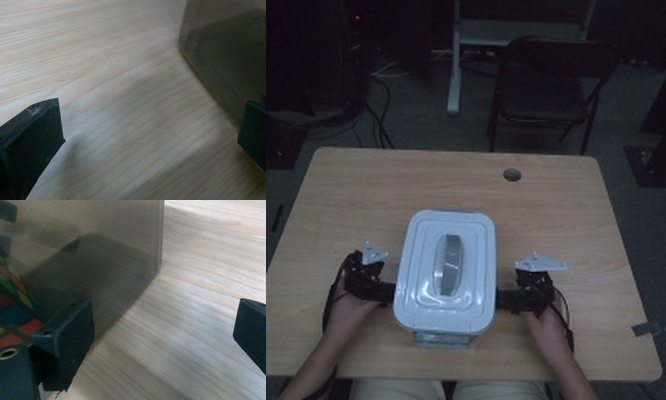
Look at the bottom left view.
Q1. Give the depth of point (170, 339) relative to the camera.
A1. about 0.131 meters

Q2. Roughly how far is point (180, 225) from point (200, 277) in the actual scene?
A2. about 0.084 meters

Q3. Give me the range from the camera to point (176, 360).
A3. about 0.121 meters

Q4. How far off is point (200, 277) from whoever took this picture?
A4. about 0.158 meters

Q5. Pick the farther one: point (71, 374) or point (189, 239).
A5. point (189, 239)

Q6. From the camera, how far is point (180, 225)?
A6. about 0.208 meters

